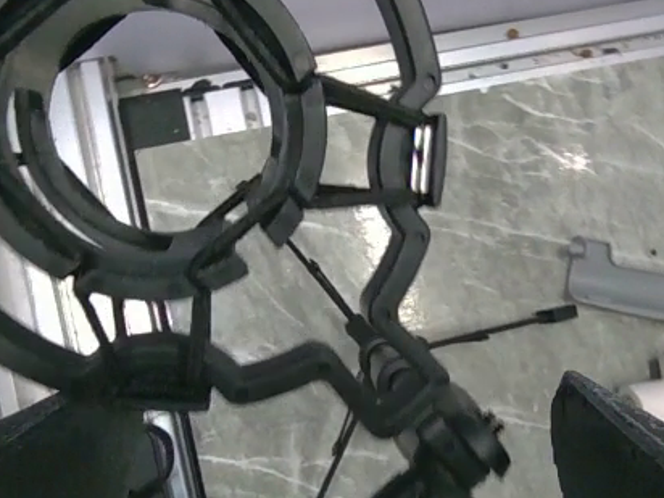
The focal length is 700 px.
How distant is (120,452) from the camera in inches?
5.30

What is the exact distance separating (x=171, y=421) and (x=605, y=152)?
0.946ft

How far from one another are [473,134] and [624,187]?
94 millimetres

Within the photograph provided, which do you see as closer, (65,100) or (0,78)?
(0,78)

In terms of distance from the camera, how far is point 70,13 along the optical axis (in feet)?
0.369

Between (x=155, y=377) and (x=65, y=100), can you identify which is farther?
(x=65, y=100)

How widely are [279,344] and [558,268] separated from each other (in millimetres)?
164

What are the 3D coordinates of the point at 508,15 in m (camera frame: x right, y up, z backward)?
(0.104, 0.136, -0.411)

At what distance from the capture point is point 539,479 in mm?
384

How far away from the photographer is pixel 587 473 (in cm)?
11.9

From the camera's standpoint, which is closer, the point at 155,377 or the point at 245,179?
the point at 155,377

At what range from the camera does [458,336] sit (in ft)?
1.275

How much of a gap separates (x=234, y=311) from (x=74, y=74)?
0.507 feet

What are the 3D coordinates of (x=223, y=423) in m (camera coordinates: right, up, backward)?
(-0.060, -0.097, -0.384)

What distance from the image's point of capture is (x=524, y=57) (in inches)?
15.92

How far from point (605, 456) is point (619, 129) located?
33.0 centimetres

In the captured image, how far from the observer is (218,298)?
1.275ft

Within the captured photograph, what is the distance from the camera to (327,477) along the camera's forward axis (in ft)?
1.179

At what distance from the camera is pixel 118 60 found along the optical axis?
398mm

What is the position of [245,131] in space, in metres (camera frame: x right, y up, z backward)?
(-0.047, 0.064, -0.394)

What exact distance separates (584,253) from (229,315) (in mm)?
200
